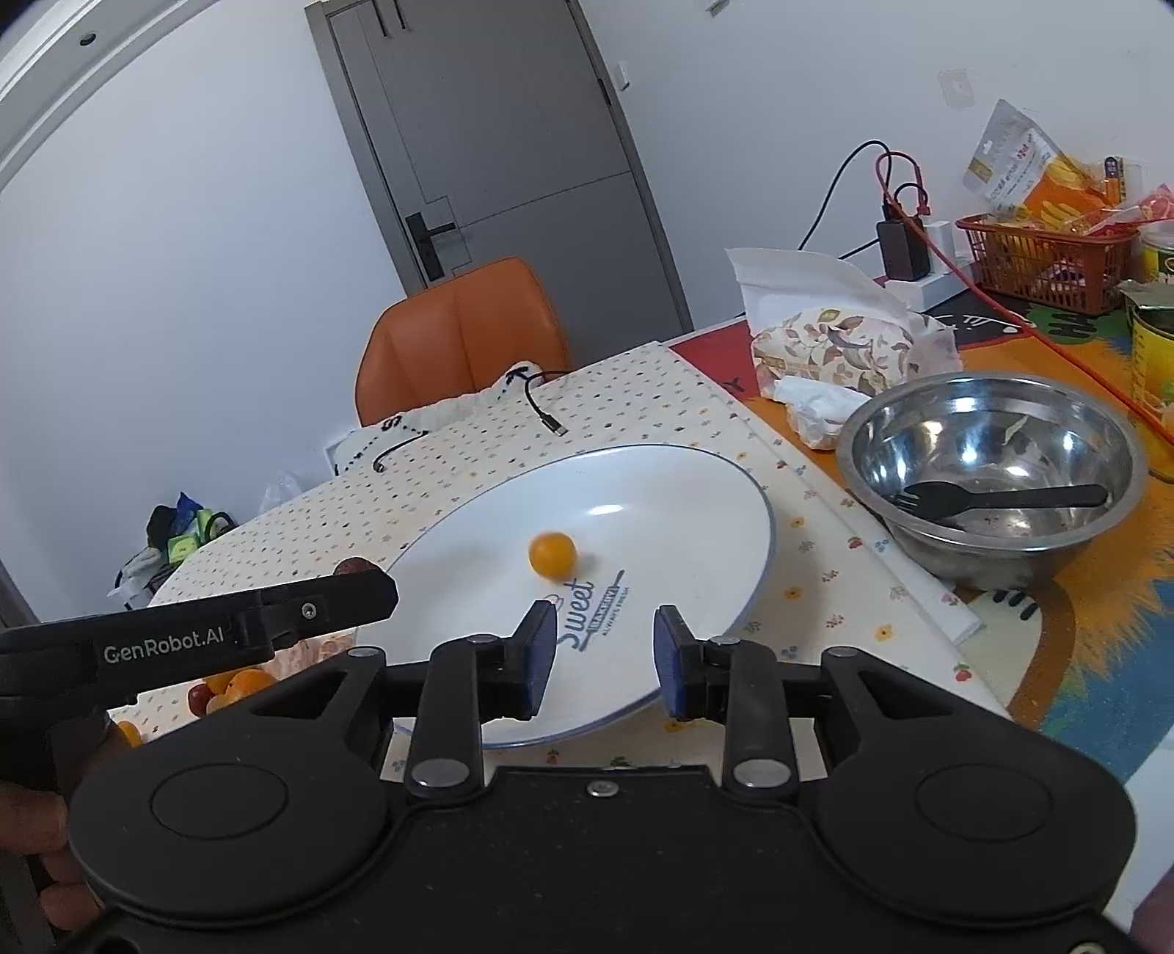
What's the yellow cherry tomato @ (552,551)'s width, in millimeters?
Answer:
25 mm
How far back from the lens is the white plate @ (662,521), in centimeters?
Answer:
29.3 cm
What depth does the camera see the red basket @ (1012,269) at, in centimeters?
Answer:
44.2 cm
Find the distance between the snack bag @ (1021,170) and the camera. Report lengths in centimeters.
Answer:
40.6 cm
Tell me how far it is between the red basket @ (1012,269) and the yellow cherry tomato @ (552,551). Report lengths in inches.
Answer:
22.4 in
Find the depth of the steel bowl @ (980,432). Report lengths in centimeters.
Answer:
23.2 cm
